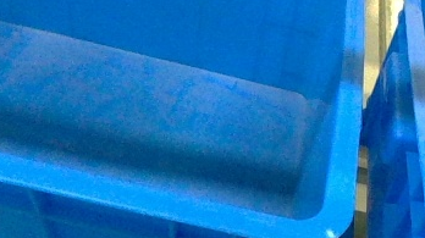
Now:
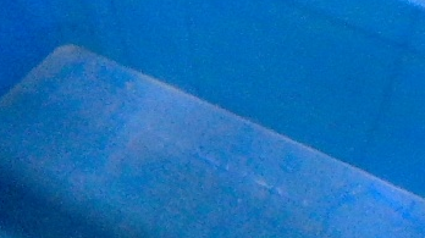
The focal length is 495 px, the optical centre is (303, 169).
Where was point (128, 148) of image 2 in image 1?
[23, 69]
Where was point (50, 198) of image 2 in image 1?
out of view
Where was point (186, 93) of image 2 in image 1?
[62, 35]
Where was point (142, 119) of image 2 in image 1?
[30, 52]
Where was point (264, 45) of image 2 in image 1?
out of view
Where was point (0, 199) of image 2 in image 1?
out of view
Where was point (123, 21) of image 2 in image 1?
out of view
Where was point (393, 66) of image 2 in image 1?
out of view
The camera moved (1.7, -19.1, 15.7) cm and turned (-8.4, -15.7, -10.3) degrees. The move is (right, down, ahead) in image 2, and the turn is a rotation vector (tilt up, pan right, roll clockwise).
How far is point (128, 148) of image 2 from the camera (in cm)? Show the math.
In image 1: (23, 69)
Lens distortion: small
Corrected for the turn = (23, 69) rotated by (8.4, 15.7, 10.3) degrees = (199, -30)
Shift in y = -30 - 148 = -178 px
Pixels from centre = -30 - 169 = -199 px
Depth = (focal length · move down - pixels from centre · move ahead) / shift = (495 · (-19.1) - (-199) · 15.7) / (-178) = (-9454.5 - (-3124.3)) / (-178) = -6330.2 / (-178) = 35.6 cm
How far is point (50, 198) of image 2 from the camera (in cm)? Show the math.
In image 1: out of view, so can't triangulate
Depth ≈ 33.1 cm
